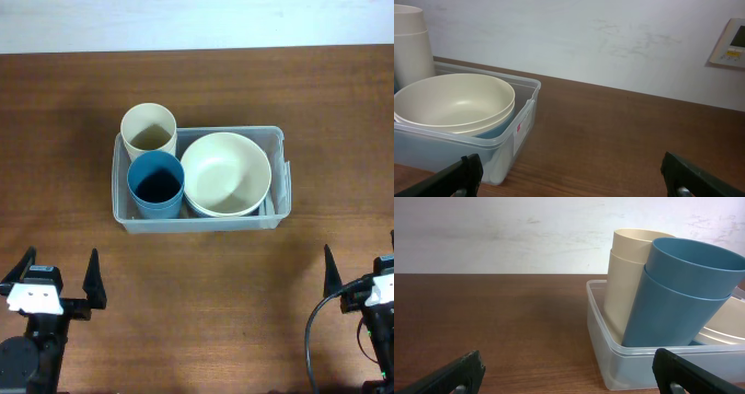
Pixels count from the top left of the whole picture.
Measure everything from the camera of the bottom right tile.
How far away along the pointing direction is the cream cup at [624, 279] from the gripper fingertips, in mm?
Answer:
173 mm
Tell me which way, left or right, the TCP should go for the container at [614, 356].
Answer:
Right
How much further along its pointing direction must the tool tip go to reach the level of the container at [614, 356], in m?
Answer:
0.092 m
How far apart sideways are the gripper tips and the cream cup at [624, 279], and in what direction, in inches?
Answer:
Right: 3.1 in
